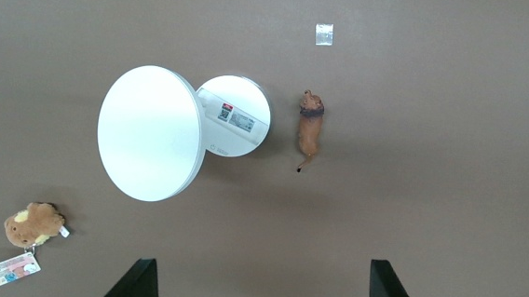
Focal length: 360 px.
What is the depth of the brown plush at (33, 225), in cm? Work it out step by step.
True size ≈ 5.6 cm
Edge pixels: (24, 210), (44, 241)
Apparent size = sqrt((44 - 24)^2 + (241 - 210)^2) = 37 px
Distance = focal length * true size / apparent size = 360 * 5.6 / 37 = 54.5 cm
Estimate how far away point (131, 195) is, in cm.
31.4
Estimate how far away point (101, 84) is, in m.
0.545
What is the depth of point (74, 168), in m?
0.568
